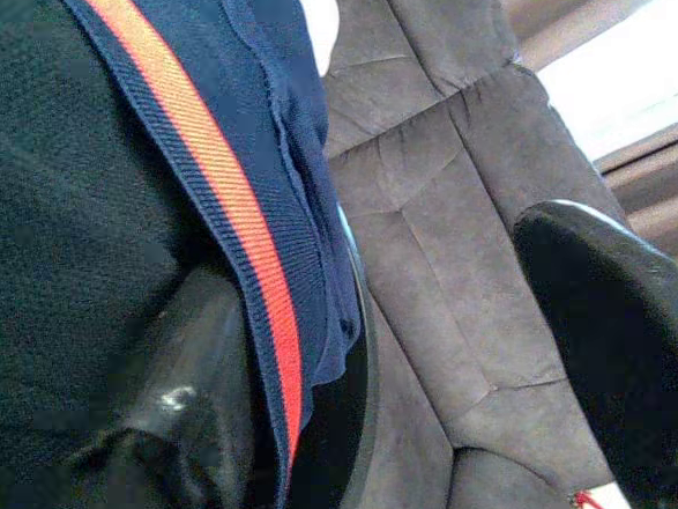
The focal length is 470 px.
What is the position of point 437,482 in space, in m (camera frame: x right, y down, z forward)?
(0.178, 0.413, 0.841)

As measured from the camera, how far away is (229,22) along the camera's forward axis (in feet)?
0.40

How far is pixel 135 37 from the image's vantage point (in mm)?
81

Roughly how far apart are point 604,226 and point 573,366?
0.085 ft

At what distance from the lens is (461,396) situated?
0.92 meters

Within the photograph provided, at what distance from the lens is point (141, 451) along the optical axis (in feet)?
0.18

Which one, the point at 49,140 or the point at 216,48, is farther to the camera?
the point at 216,48

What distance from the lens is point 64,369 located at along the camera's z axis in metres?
0.07

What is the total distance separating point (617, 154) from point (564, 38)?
0.25 meters

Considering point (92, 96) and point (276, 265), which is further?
point (276, 265)

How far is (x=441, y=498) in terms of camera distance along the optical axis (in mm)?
834

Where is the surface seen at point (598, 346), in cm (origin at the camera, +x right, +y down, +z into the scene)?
(4.3, 1.5, 7.7)

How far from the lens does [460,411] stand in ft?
3.03

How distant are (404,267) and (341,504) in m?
0.70

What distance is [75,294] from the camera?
7.7cm

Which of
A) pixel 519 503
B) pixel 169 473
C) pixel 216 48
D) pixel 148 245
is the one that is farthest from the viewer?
pixel 519 503

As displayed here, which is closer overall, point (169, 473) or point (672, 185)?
point (169, 473)

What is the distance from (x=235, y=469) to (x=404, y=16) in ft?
3.01

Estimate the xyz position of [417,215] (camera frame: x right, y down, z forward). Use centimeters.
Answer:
(14.8, -7.3, 88.4)

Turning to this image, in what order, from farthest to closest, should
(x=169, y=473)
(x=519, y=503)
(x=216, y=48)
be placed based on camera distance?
(x=519, y=503) > (x=216, y=48) > (x=169, y=473)

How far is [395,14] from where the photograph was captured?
2.790ft

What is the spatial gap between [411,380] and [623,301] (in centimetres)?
89.9
